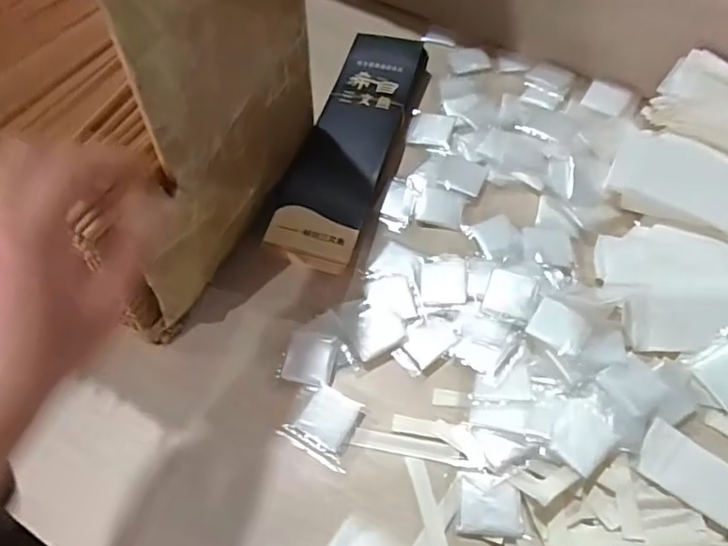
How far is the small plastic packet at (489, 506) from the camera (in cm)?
37.4
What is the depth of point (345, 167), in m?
0.51
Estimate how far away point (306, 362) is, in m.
0.42
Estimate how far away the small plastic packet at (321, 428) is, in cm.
40.7
